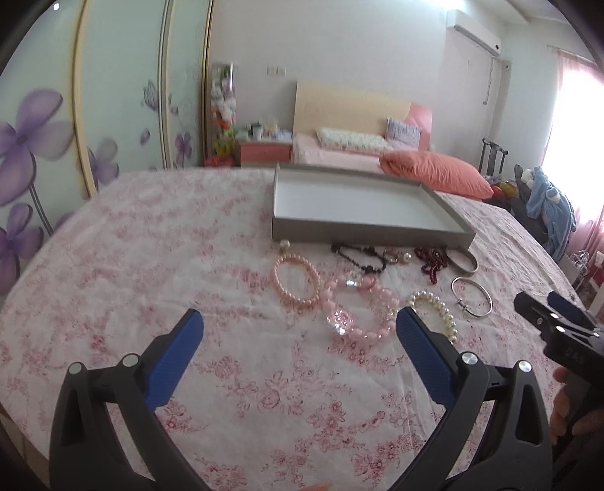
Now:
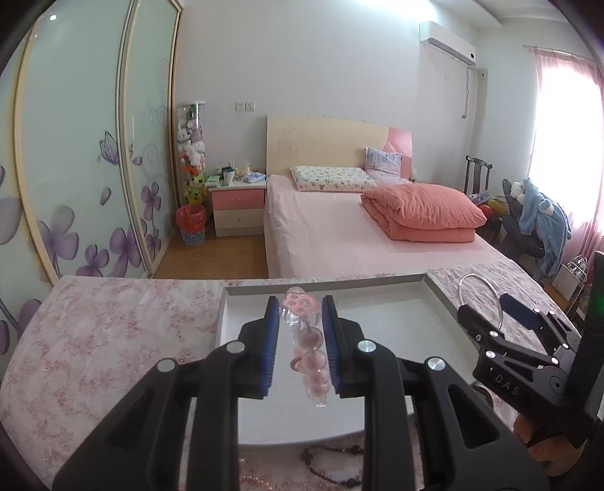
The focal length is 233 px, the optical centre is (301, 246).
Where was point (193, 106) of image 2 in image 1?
[227, 66]
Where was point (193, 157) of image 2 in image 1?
[225, 112]
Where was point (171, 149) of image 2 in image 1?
[203, 106]
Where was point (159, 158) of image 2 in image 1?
[192, 111]
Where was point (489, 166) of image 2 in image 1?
[504, 152]
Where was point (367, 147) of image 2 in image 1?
[388, 117]
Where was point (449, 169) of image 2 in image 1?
[465, 149]
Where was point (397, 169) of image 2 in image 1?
[416, 141]
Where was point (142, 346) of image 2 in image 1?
[209, 195]
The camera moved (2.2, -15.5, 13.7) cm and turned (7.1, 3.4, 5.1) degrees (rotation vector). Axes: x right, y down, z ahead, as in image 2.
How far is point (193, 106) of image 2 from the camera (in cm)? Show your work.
In image 1: (227, 66)
Lens distortion: too large to triangulate
Estimated depth ≈ 148.5 cm
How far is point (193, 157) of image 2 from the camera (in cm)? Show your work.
In image 1: (225, 112)
Lens distortion: too large to triangulate
Estimated depth ≈ 166.8 cm
